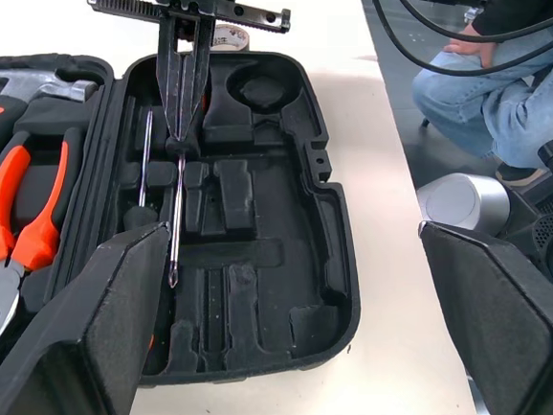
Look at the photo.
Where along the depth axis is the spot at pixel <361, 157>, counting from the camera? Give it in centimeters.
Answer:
around 28.3 cm
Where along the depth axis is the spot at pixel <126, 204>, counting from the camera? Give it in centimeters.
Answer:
around 22.5 cm
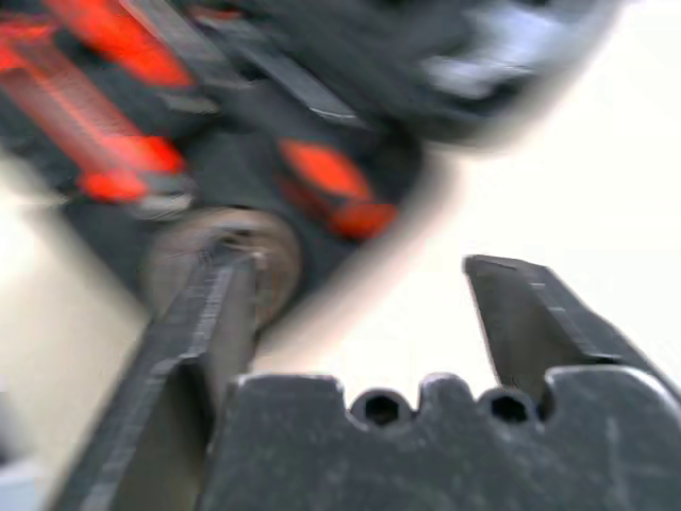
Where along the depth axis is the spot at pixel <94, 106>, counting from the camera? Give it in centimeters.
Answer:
around 18.6 cm
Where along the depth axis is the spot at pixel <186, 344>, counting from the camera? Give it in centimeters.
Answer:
around 6.5 cm
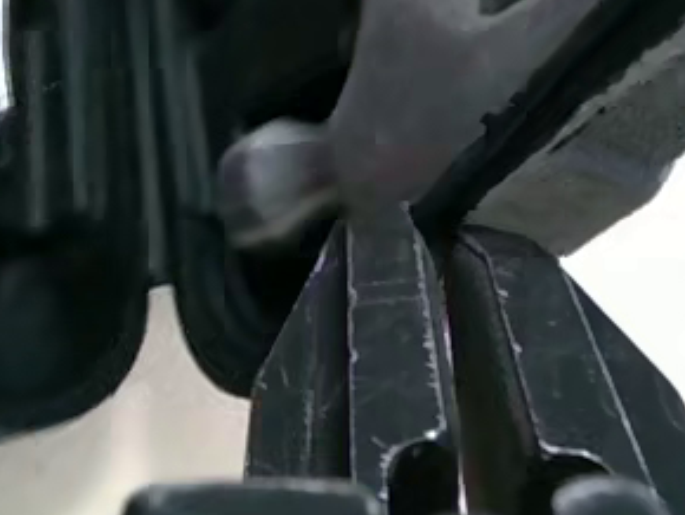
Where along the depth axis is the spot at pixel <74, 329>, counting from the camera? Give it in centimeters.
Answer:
around 16.8 cm
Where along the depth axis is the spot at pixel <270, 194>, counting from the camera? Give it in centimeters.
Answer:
around 14.8 cm
